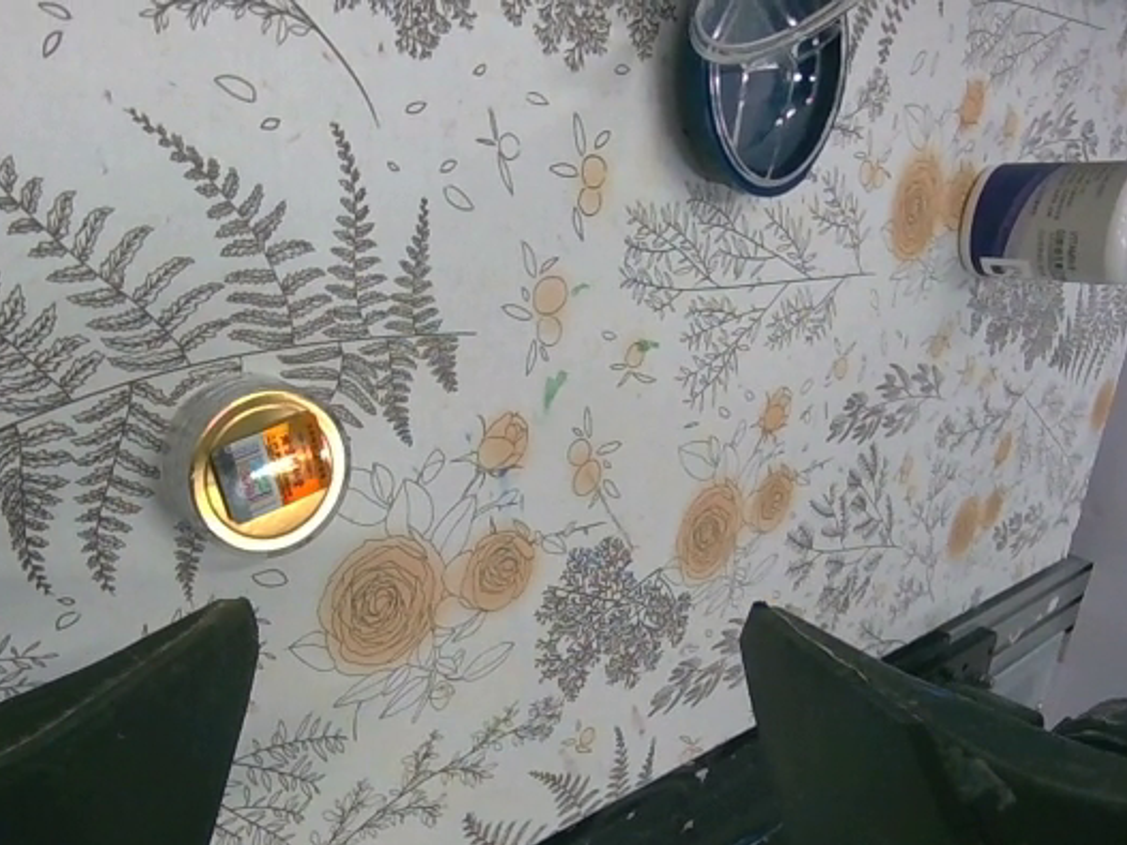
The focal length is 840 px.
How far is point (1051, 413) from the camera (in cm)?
54.4
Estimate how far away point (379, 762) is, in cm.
24.7
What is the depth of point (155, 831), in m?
0.11
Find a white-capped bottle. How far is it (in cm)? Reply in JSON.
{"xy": [1068, 223], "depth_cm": 35.2}
